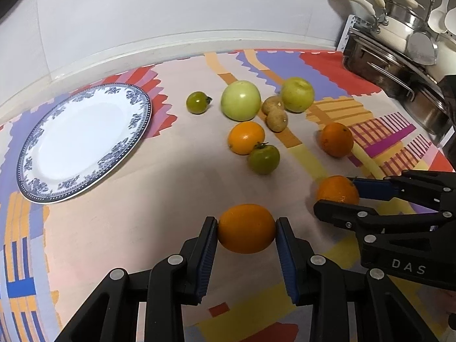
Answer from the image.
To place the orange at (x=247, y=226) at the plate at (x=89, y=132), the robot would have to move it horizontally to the left in the image.
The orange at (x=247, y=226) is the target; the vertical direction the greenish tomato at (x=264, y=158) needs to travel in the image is down.
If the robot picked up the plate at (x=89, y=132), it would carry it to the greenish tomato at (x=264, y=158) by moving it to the right in the frame.
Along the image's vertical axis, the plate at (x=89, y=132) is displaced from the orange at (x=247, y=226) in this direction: up.
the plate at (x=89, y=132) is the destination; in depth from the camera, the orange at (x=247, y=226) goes farther
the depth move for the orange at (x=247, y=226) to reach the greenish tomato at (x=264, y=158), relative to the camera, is farther
